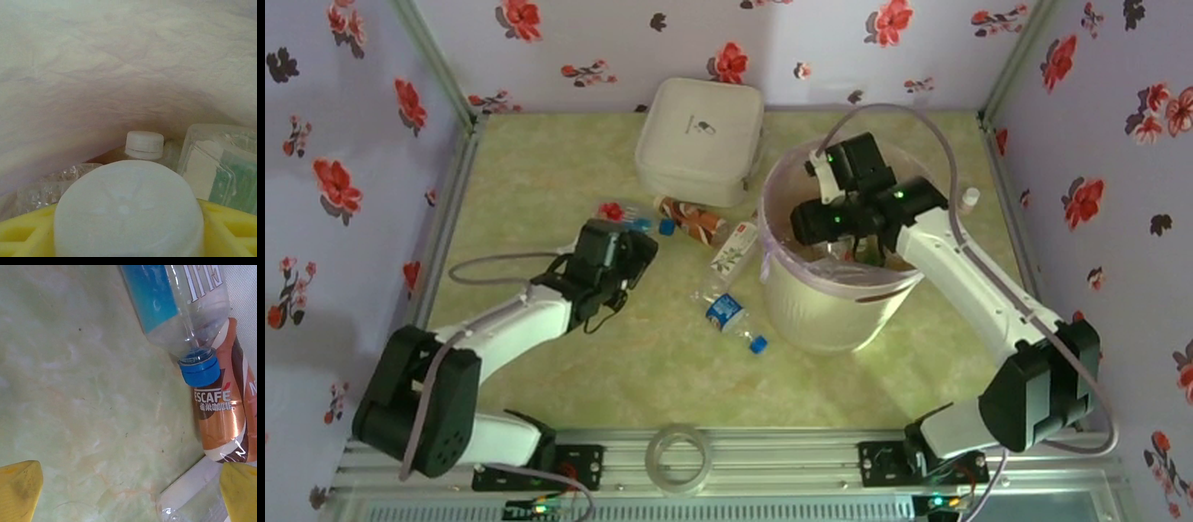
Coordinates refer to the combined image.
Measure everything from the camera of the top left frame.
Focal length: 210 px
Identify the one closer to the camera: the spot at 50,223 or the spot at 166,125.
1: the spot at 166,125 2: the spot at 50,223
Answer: 2
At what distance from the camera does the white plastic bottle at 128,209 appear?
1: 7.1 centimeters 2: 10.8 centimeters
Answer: 1
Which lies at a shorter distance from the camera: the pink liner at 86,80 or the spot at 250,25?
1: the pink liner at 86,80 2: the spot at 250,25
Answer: 2
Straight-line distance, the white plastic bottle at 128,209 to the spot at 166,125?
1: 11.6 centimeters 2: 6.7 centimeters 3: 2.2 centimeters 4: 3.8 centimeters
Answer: 1
